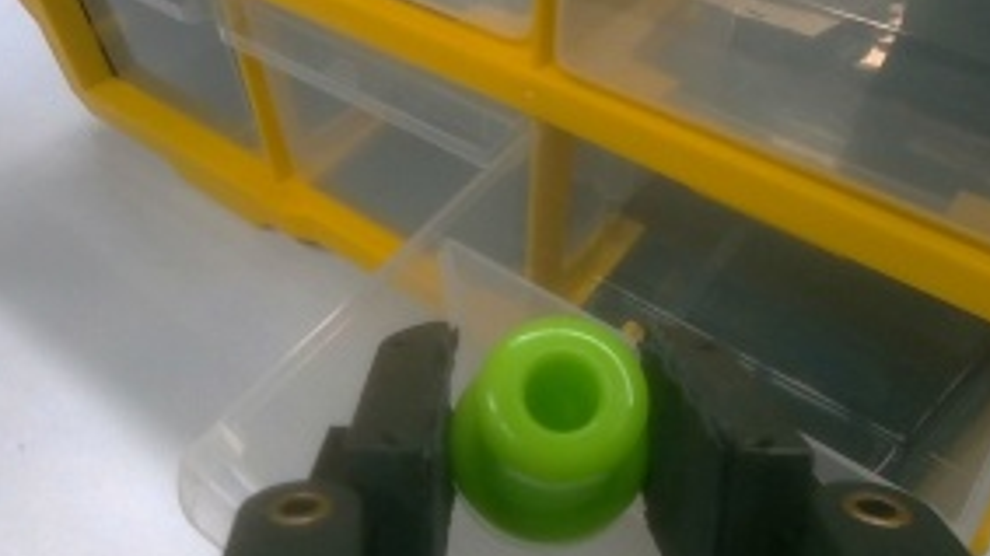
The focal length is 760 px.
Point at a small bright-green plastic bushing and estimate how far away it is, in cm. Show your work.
Location: (547, 445)
Edges: (549, 319), (549, 540)
Size in the image = 540 - 319 = 221 px
Actual size: about 2.5 cm
Distance = focal length * actual size / size in the image = 760 * 2.5 / 221 = 8.6 cm
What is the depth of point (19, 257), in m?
0.310
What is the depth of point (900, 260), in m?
0.146
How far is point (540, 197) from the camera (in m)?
0.207
